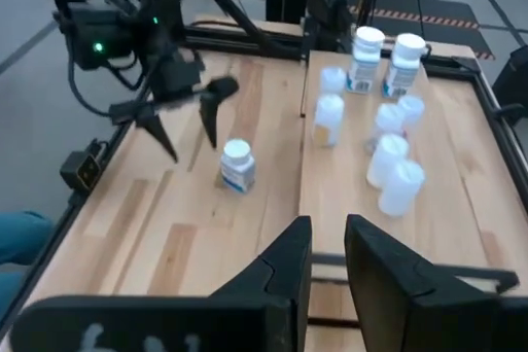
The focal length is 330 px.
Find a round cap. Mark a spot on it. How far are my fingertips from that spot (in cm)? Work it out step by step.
Where the fingertips would meet: at (333, 230), depth ≈ 10.9 cm
Round cap: at (411, 43), depth ≈ 44.9 cm
Forward = object depth − fingertip depth = 44.9 − 10.9 = 34.0 cm
Right of the fingertips ≈ 13.9 cm
Down from the fingertips ≈ -19.4 cm
Distance = √(forward² + right² + down²) = √(34.0² + 13.9² + (-19.4)²) = 41.5 cm
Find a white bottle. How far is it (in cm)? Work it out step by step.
Position in the image: (370, 37)
Edge pixels: (357, 91), (371, 27)
Size in the image = √((371 − 357)² + (91 − 27)²) = 66 px
True size ≈ 9.0 cm
Distance = focal length × true size ÷ size in the image = 330 × 9.0 ÷ 66 = 45.0 cm
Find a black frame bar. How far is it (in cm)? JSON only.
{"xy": [216, 40], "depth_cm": 81.6}
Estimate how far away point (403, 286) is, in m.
0.062
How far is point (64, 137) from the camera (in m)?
1.637
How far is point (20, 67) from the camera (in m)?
1.960
